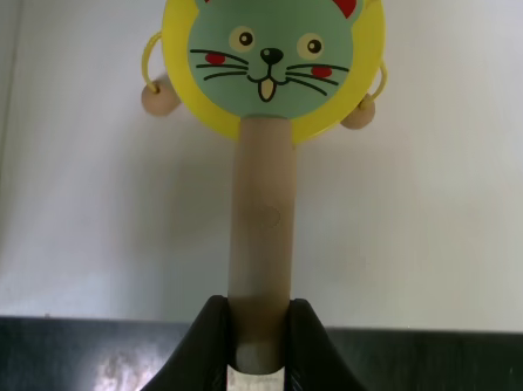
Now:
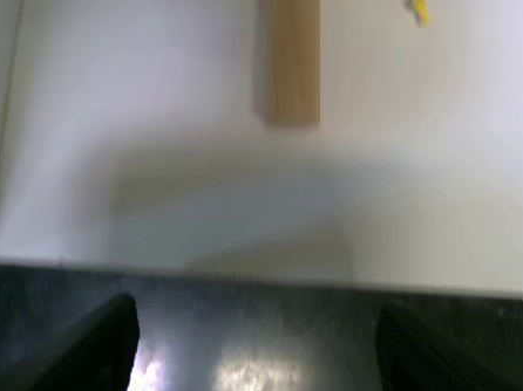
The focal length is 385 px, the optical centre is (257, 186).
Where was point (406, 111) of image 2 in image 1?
[344, 175]
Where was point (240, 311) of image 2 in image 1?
hidden
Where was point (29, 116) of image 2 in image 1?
[19, 192]
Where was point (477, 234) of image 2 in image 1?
[409, 279]
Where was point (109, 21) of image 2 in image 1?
[85, 108]
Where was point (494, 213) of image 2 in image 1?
[423, 260]
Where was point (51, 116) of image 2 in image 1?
[37, 192]
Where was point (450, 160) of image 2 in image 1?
[384, 216]
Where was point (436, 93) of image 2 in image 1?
[370, 157]
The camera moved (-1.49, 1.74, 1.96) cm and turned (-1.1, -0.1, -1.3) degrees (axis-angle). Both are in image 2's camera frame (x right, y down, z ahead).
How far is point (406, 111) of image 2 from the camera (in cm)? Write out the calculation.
Same point in image 1: (344, 175)
Lens distortion: small
Corrected for the turn = (344, 175) rotated by (1.1, 0.1, 1.3) degrees = (345, 170)
Parallax in x = 345 - 406 = -61 px
Pixels from centre = 345 - 257 = 88 px
Depth = (focal length × move right - pixels from centre × move ahead) / parallax = (385 × (-1.49) - 88 × 1.96) / (-61) = (-573.65 - 172.48) / (-61) = -746.13 / (-61) = 12.2 cm
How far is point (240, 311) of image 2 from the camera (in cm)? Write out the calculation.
Same point in image 1: hidden, so can't triangulate
Estimated depth ≈ 19.9 cm
